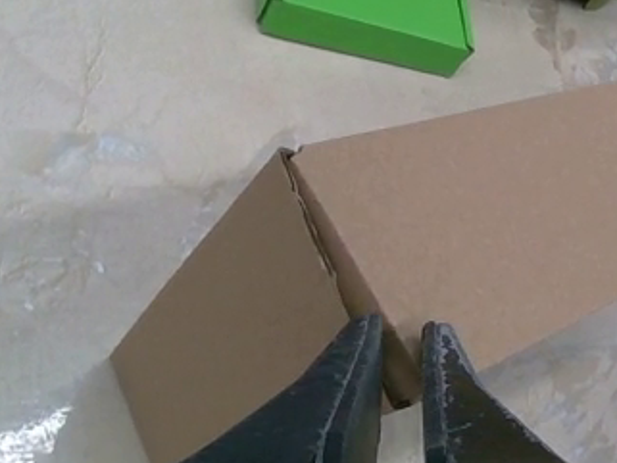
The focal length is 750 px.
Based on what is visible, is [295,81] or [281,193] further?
[295,81]

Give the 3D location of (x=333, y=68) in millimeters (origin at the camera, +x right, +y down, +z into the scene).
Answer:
(15, -92, 422)

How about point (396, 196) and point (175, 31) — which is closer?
point (396, 196)

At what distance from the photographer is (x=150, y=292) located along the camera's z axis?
33.2 centimetres

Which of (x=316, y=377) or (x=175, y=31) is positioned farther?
(x=175, y=31)

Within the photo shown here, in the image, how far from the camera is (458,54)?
438mm

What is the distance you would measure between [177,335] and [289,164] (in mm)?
96

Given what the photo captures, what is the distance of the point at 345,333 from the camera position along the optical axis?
0.450 feet

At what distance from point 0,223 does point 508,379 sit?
24.8 centimetres

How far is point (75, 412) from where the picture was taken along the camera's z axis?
302mm

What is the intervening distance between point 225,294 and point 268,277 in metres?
0.025

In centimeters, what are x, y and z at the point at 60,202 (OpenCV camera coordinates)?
(-10.1, -1.2, 33.3)

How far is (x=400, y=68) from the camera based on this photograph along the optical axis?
44.4cm

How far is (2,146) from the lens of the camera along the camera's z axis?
1.089 feet

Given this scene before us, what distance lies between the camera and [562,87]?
50.0cm

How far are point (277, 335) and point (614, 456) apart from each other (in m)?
0.288

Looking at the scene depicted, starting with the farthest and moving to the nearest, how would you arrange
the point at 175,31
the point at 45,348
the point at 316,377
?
the point at 175,31, the point at 45,348, the point at 316,377

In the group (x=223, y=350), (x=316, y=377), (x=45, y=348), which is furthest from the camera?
(x=45, y=348)

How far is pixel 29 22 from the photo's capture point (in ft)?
1.179

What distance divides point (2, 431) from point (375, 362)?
199 mm

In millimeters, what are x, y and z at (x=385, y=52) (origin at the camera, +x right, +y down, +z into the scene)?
(45, -104, 432)

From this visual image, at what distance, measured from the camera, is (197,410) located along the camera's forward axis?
9.64 inches
